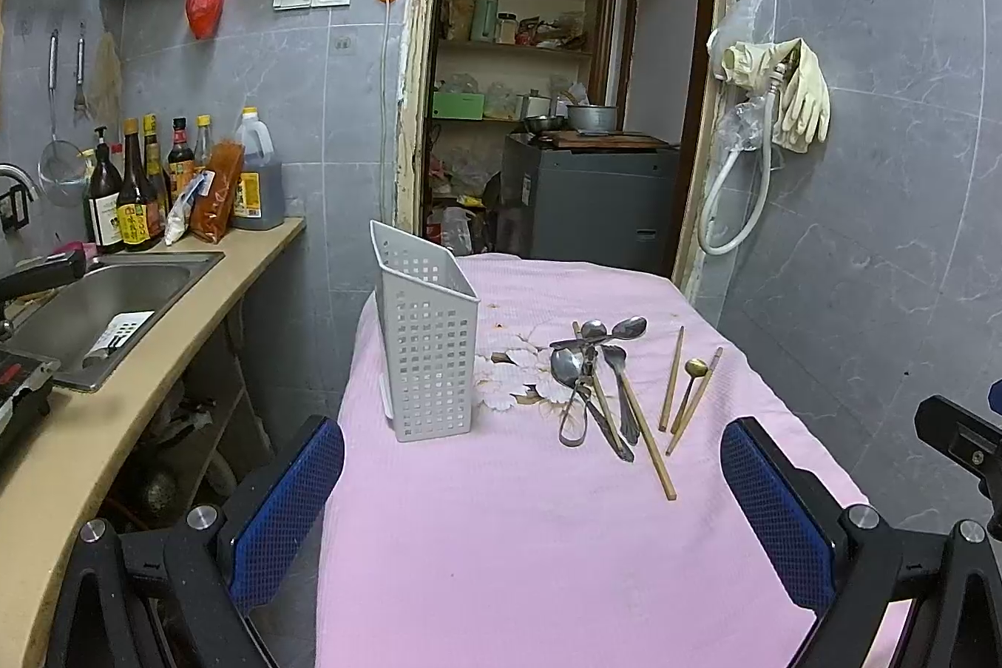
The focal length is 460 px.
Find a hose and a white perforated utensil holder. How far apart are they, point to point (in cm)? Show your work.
Hose: pixel (780, 70), depth: about 77.7 cm
White perforated utensil holder: pixel (427, 300), depth: about 32.9 cm
Gap across the image: about 76.5 cm
Depth gap = 77.7 - 32.9 = 44.8 cm
Total distance = sqrt(gap across the image^2 + depth gap^2) = sqrt(76.5^2 + 44.8^2) = 88.7 cm
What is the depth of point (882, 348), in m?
0.644
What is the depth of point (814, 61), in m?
0.719
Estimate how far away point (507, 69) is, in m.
2.091
